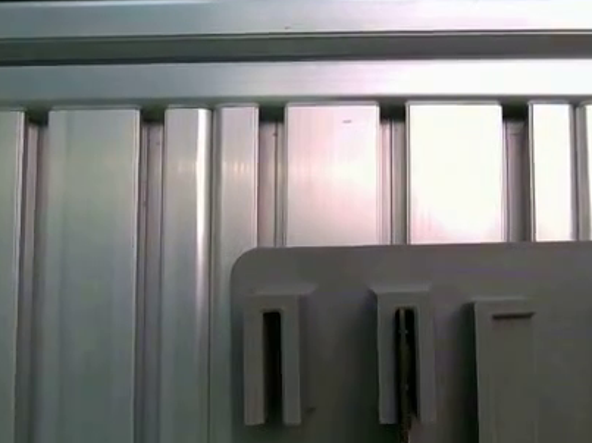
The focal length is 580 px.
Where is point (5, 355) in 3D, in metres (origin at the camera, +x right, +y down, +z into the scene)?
(-0.093, 0.043, 0.190)

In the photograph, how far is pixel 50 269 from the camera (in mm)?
193

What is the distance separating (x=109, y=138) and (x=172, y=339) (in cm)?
6.9

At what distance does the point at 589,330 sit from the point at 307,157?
103 millimetres

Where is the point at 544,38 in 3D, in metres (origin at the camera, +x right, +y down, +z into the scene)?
(0.081, -0.059, 0.188)

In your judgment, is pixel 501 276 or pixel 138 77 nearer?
pixel 501 276

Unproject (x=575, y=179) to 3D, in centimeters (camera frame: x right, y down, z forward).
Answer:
(9.0, -1.4, 18.2)

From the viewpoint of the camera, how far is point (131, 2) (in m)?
0.20

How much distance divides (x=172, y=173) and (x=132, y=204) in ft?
0.05

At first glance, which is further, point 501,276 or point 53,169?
point 53,169

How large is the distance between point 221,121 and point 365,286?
2.82 inches

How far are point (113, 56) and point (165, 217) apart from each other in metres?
0.06

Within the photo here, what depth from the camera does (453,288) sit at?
0.17m

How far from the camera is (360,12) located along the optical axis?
19.2 cm

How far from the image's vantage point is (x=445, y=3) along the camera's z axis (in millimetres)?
191

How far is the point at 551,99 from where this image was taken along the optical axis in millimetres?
187

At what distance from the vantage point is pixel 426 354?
6.15 inches

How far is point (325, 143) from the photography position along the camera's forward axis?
190 mm

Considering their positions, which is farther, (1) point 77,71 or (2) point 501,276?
(1) point 77,71

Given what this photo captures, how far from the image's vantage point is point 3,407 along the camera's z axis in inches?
7.40

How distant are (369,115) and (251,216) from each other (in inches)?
1.97
